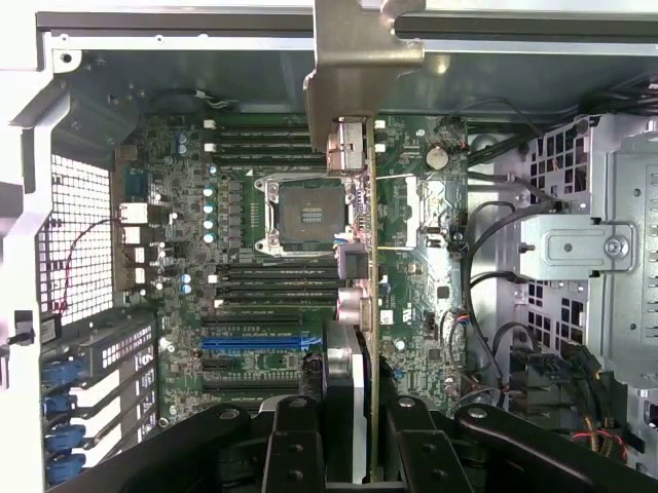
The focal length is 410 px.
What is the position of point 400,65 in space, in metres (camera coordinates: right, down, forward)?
(0.017, -0.045, 0.097)

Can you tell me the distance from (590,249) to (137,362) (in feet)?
1.186

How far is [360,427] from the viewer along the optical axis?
0.113 metres

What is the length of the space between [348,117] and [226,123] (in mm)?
262

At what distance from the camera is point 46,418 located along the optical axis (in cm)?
24.4

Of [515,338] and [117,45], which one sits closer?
[117,45]

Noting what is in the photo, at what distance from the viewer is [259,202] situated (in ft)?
1.194

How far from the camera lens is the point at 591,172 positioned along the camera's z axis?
0.967 ft

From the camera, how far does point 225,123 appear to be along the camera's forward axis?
35.6cm

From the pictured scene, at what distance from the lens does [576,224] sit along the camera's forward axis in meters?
0.293

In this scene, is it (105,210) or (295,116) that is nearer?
(105,210)

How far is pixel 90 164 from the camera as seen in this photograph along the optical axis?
0.298 metres

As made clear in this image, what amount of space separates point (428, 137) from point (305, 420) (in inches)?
12.59

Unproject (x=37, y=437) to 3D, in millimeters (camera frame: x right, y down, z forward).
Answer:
(-159, 102, 219)

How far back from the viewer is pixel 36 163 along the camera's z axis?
22.7cm

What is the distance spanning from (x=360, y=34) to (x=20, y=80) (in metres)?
0.212

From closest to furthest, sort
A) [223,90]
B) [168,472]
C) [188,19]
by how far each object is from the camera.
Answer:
[168,472] → [188,19] → [223,90]

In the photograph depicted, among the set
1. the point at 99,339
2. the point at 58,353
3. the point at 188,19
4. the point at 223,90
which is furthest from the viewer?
the point at 223,90

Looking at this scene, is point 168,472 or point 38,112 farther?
point 38,112

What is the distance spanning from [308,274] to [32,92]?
9.19 inches

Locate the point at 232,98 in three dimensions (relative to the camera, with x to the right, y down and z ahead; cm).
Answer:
(-7.8, -12.5, 32.8)

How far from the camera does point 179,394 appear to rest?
0.371 m

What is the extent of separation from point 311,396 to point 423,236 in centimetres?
27.0
